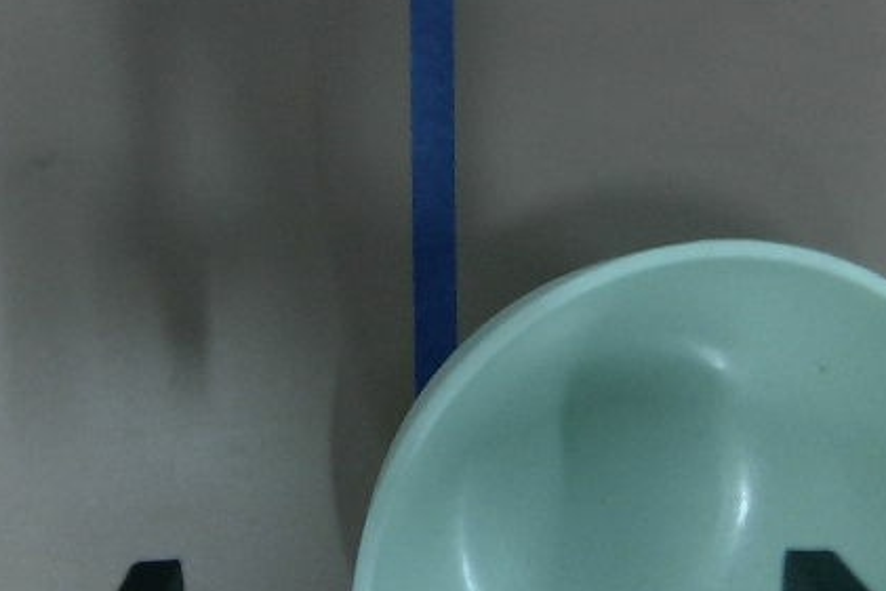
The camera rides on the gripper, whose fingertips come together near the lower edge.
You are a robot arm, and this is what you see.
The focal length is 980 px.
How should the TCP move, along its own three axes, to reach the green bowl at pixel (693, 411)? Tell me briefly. Head 5.2 cm right, 1.0 cm up and 6.0 cm forward.
